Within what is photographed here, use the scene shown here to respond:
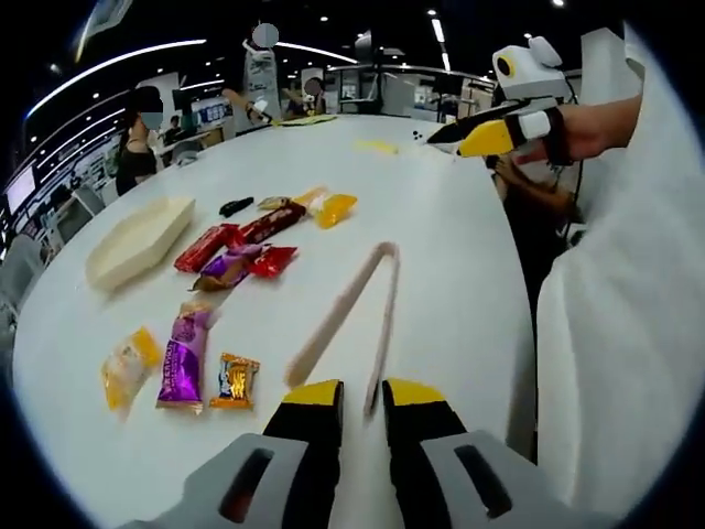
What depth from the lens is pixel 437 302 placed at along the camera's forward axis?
169 millimetres

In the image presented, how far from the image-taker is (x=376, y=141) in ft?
1.978

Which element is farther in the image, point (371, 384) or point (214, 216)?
point (214, 216)

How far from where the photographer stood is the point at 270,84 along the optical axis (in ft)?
3.483

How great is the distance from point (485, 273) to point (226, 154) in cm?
80.0

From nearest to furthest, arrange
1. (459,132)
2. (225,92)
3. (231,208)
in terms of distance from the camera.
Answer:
(459,132) < (231,208) < (225,92)

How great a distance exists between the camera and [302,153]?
1.662ft

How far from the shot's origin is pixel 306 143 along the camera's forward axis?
0.602 meters

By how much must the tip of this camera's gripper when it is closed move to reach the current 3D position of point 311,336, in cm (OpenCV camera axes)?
(-2.9, -0.7, 2.3)

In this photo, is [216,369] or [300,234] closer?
[216,369]

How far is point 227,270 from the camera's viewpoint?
17.1 cm

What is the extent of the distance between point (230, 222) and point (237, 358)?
19.9 cm

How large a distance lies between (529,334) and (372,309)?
12.7cm

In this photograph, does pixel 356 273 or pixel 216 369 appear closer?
pixel 216 369

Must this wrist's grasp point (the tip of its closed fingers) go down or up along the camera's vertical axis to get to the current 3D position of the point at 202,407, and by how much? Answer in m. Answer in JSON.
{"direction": "down", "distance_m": 0.030}

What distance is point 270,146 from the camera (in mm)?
627

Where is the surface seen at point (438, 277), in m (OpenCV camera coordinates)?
(0.068, 0.005, 0.190)

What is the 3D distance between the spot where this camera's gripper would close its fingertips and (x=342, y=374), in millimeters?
13

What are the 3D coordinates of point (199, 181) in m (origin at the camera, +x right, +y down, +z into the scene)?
(-0.365, -0.206, 0.417)

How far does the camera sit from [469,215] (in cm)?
27.5

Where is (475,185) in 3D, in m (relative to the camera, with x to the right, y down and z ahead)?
(0.211, -0.154, 0.366)

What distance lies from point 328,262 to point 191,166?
2.394 ft

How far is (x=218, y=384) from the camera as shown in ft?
0.376

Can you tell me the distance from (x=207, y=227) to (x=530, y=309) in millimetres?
369

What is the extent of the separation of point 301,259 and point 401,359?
12.3 cm

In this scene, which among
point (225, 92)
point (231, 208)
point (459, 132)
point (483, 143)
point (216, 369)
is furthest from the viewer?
point (225, 92)

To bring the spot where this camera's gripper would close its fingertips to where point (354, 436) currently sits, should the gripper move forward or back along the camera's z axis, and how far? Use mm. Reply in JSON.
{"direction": "back", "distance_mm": 25}
